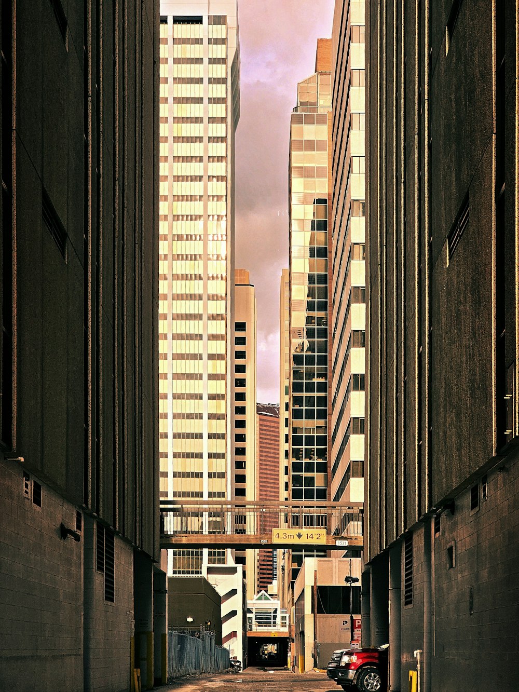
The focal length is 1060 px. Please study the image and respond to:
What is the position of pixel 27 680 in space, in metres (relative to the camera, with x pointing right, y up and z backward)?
(-4.22, -6.07, -19.25)

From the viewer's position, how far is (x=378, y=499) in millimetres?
40375

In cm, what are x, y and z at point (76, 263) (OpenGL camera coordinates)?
(-424, 191, -2450)

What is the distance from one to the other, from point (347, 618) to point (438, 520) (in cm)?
4879

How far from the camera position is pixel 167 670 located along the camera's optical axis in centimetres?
4959

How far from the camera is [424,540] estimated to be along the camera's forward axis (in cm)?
2736

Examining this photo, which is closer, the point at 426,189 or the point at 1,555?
the point at 1,555

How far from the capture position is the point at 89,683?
26469 millimetres

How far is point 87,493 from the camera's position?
83.6 ft

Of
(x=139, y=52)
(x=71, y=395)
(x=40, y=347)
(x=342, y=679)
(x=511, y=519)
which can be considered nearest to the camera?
(x=511, y=519)

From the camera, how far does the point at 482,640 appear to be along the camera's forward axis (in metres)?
18.9

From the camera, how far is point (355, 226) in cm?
7788

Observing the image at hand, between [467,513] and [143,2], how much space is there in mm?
27377

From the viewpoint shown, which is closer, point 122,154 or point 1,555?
point 1,555

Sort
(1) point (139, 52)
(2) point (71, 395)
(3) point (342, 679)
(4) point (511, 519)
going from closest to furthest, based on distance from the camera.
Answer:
1. (4) point (511, 519)
2. (2) point (71, 395)
3. (3) point (342, 679)
4. (1) point (139, 52)

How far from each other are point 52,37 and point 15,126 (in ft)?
16.6

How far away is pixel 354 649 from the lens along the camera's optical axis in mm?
34500

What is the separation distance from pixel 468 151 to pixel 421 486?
33.3ft

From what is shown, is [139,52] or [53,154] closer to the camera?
[53,154]

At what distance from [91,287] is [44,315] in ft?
21.4

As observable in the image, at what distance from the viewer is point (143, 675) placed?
41625 millimetres

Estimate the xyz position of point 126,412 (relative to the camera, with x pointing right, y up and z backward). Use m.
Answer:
(-4.21, -2.10, -33.53)

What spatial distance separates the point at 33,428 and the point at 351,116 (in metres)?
63.6
